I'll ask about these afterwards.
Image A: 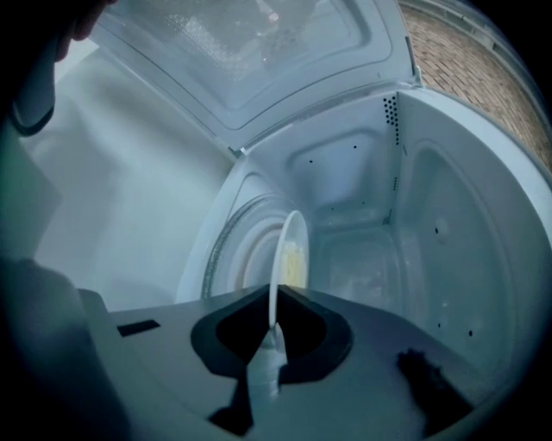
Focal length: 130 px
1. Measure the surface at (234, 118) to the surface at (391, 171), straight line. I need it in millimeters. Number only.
210
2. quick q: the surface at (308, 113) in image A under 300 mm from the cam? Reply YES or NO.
YES
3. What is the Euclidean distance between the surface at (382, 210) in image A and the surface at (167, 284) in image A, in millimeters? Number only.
316
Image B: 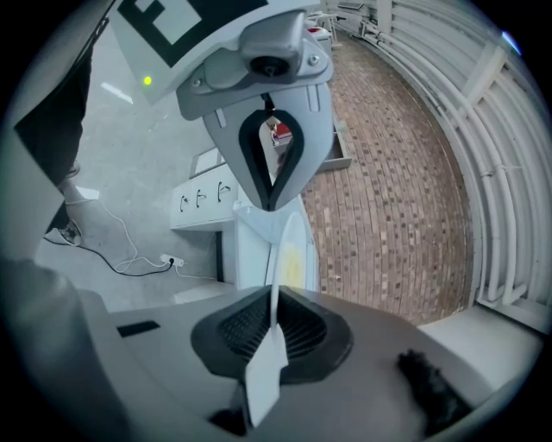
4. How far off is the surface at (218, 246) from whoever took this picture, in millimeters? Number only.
1214
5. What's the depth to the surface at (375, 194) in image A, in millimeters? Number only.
179
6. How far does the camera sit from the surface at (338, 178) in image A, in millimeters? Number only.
173
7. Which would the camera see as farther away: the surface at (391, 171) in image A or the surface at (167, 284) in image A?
surface at (391, 171) in image A
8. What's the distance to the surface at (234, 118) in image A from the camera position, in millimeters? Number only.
123
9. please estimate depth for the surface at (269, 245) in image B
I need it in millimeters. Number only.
715
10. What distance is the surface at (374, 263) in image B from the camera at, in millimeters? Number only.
767
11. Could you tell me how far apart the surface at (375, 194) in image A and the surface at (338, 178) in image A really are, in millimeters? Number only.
74
